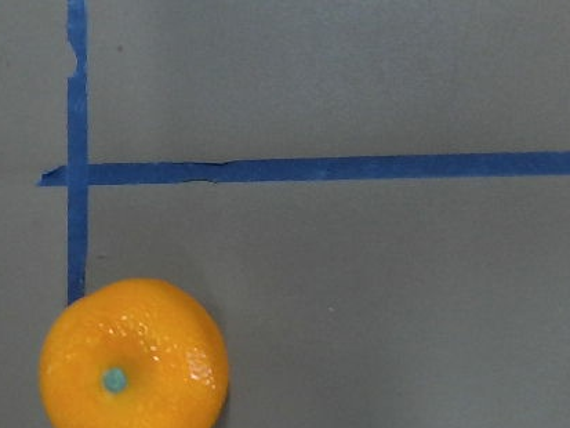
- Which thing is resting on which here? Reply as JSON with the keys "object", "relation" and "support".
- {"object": "orange fruit", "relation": "on", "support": "grey surface"}
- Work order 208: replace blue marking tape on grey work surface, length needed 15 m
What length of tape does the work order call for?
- 15 m of tape
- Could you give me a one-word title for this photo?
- Citrus
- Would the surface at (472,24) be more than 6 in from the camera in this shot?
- Yep
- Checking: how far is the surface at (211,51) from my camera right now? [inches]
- 11.4 in
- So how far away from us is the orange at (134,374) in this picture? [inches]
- 9.0 in
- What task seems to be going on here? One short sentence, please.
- A gripper camera seems to be looking down at a fruit on a taped surface, perhaps to pick it up.
